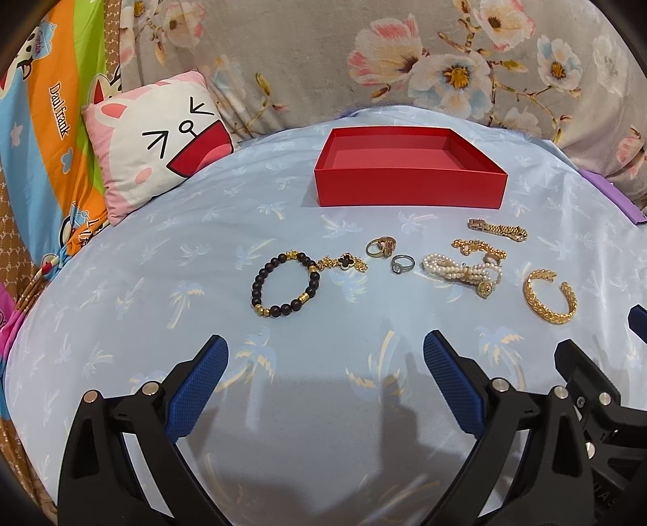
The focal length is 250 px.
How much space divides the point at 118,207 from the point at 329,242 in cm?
47.2

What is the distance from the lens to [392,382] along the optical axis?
132 mm

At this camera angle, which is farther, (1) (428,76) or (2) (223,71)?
(2) (223,71)

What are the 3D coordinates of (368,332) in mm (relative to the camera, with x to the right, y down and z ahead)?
(30, 47, 161)

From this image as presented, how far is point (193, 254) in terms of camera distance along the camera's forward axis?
256mm

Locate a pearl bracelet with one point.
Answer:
(465,273)

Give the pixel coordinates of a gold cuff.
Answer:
(549, 297)

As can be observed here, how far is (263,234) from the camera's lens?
269mm

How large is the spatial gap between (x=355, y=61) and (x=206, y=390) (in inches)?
24.81

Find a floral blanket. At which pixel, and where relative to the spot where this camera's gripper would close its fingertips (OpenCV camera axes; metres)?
(364, 60), offset (0.092, -0.495, 0.295)

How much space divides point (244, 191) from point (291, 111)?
332 mm

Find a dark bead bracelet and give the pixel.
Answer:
(283, 285)

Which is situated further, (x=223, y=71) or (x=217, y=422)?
(x=223, y=71)

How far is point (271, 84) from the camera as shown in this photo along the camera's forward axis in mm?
498

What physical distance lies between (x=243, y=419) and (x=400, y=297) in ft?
0.455

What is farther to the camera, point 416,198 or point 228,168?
point 228,168

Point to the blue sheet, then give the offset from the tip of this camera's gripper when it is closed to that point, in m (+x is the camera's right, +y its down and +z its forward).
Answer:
(161, 283), offset (-0.172, -0.013, 0.093)

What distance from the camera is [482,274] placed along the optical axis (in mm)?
169

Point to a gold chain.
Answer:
(477, 247)

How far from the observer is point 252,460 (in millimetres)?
102

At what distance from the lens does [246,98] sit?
53.8cm

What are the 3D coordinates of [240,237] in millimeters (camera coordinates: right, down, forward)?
(-94, -29, 269)

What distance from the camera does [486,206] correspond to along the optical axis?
261mm
